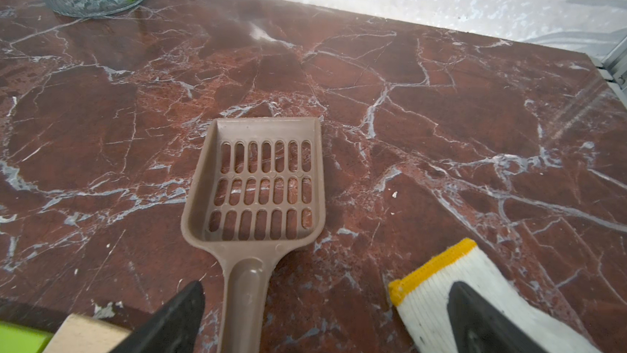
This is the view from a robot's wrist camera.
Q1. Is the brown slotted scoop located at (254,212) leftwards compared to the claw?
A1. Yep.

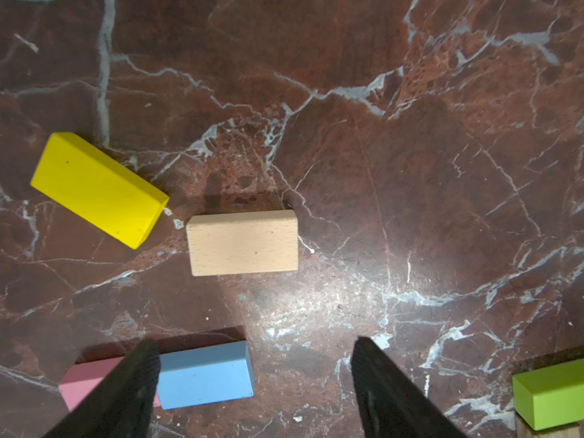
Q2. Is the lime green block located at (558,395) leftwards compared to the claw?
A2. Nope.

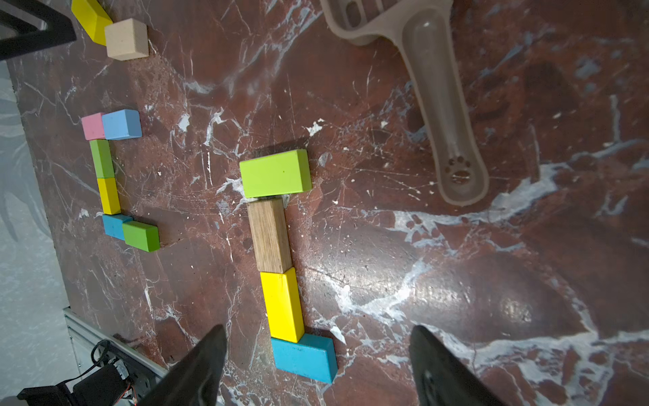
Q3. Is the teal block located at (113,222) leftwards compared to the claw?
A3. Yep.

